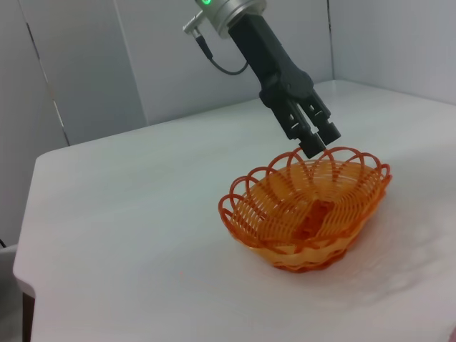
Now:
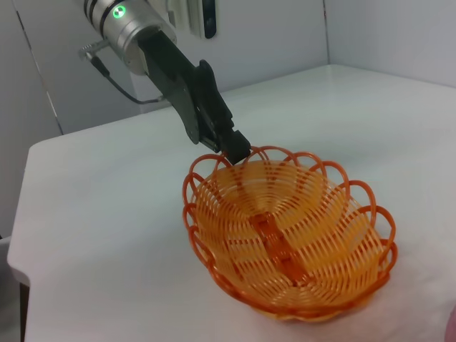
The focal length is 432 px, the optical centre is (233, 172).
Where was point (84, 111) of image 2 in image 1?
[90, 122]
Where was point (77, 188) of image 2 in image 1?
[83, 199]
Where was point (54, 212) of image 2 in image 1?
[59, 223]
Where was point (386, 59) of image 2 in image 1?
[391, 76]
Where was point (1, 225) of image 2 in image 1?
[3, 233]
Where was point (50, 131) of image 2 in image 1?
[56, 142]
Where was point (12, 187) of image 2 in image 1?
[17, 196]
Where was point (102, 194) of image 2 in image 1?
[108, 206]
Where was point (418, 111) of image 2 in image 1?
[423, 128]
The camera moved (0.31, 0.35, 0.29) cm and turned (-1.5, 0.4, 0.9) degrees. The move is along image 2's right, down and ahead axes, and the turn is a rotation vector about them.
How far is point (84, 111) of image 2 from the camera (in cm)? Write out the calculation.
Same point in image 1: (90, 122)
Lens distortion: small
With the camera's turn undone = (90, 122) rotated by (1.5, -0.4, -0.9) degrees = (85, 113)
Shift in y = 113 - 111 = 2 px, too small to triangulate
Estimated depth ≈ 111.0 cm
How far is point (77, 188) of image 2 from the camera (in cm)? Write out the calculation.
Same point in image 1: (83, 199)
Lens distortion: small
With the camera's turn undone = (83, 199) rotated by (1.5, -0.4, -0.9) degrees = (80, 190)
Shift in x = 80 - 77 = 3 px, too small to triangulate
Estimated depth ≈ 52.4 cm
